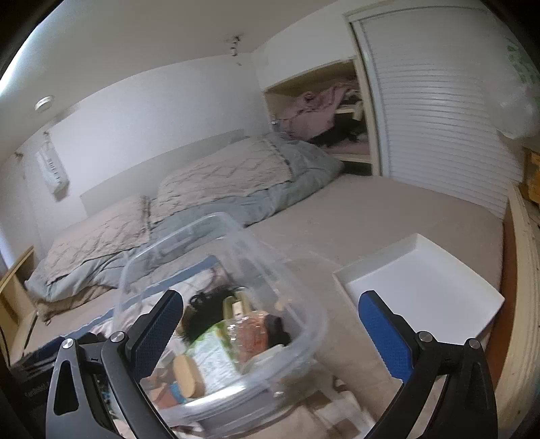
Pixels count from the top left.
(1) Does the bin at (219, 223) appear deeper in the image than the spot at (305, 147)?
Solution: no
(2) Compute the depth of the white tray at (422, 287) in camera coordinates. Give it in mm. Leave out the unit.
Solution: 364
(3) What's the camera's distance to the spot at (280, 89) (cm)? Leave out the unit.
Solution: 124.8
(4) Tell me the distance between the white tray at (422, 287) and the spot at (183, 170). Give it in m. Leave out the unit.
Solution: 1.096
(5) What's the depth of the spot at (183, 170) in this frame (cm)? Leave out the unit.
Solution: 97.3
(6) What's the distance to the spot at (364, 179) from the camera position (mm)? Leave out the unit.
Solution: 913
